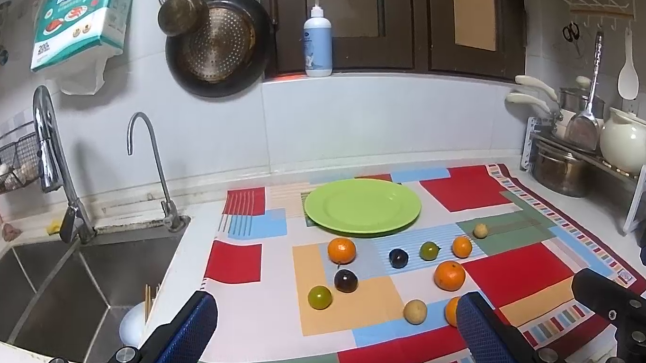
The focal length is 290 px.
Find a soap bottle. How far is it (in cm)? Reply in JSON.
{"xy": [317, 39], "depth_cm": 52.6}
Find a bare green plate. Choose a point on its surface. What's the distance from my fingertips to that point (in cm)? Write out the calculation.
Where the fingertips would meet: at (335, 286), depth ≈ 13.1 cm
Bare green plate: at (363, 206), depth ≈ 56.1 cm
Forward = object depth − fingertip depth = 56.1 − 13.1 = 43.0 cm
Right of the fingertips ≈ 5.2 cm
Down from the fingertips ≈ -4.3 cm
Distance = √(forward² + right² + down²) = √(43.0² + 5.2² + (-4.3)²) = 43.5 cm
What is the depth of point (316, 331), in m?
0.31
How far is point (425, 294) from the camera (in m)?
0.35
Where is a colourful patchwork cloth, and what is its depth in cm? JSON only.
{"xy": [510, 278], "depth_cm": 36.1}
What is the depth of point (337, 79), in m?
0.57
